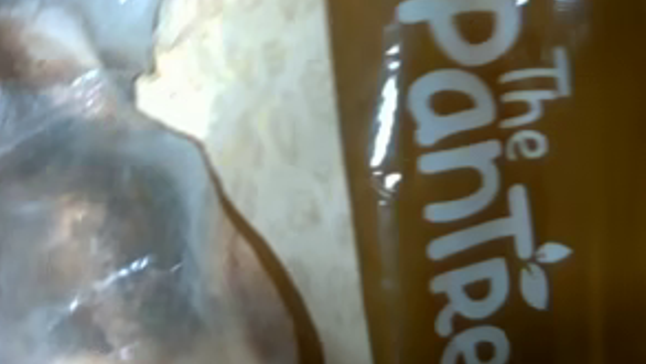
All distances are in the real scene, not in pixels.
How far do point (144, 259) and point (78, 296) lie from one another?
18 millimetres

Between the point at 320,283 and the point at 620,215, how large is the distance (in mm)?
43

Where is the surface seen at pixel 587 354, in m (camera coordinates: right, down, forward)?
(0.035, 0.023, 0.093)

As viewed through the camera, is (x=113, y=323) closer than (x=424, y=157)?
No

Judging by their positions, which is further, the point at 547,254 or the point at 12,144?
the point at 12,144

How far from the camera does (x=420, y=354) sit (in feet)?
0.323

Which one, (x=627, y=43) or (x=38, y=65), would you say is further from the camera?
(x=38, y=65)

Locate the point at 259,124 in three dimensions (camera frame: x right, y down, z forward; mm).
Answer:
(-9, -9, 107)

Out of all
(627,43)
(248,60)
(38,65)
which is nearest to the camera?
(627,43)

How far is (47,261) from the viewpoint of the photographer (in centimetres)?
13.5

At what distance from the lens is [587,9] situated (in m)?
0.086

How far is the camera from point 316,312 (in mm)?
107

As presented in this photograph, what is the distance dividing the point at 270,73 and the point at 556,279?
0.049 metres

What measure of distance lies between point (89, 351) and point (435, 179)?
0.246ft

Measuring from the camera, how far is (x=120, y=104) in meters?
0.122

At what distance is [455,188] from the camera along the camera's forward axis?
0.305 ft

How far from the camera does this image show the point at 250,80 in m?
0.107

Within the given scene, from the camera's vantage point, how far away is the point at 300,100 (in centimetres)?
10.3

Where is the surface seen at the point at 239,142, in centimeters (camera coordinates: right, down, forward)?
(-1.3, -0.6, 11.0)

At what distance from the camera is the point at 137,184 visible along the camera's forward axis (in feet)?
0.406

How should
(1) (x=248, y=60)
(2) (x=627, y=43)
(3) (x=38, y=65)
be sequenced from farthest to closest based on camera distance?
(3) (x=38, y=65) > (1) (x=248, y=60) > (2) (x=627, y=43)

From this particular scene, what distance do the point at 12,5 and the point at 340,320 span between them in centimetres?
8.1

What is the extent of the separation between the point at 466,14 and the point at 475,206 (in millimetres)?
25
